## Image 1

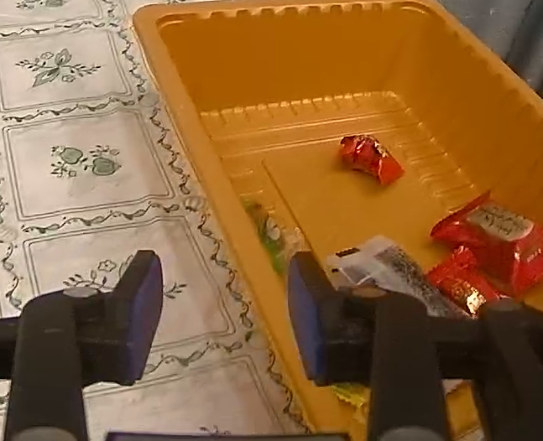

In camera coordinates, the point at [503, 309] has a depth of 0.10 m.
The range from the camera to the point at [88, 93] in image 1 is 0.38 m.
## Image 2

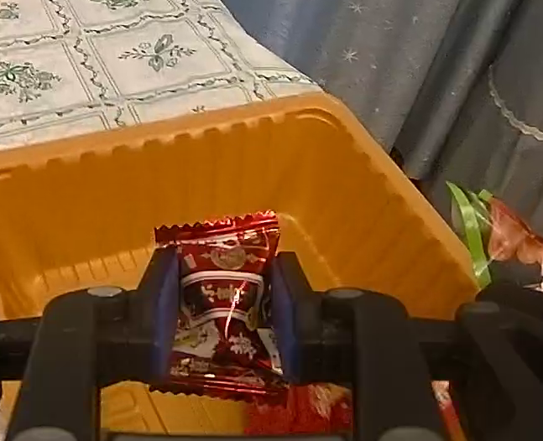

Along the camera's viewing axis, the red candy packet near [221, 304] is 0.15 m out.
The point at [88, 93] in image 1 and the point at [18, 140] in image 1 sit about 0.06 m from each other.
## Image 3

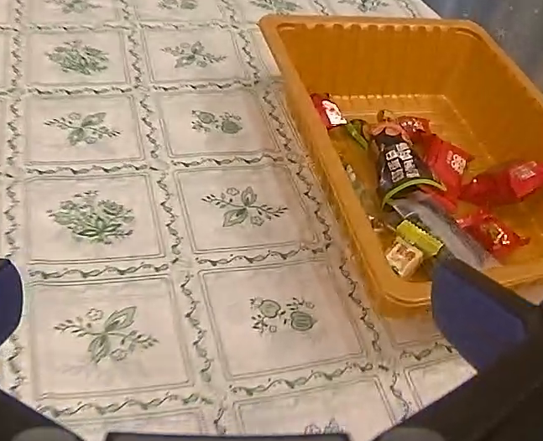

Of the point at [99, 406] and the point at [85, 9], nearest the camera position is the point at [99, 406].
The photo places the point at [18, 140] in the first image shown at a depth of 0.34 m.
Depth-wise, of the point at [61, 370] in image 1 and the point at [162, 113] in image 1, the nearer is the point at [61, 370] in image 1.
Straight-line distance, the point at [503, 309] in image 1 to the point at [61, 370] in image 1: 0.07 m.
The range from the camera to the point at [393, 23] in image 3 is 0.51 m.
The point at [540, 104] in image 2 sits 1.19 m from the camera.
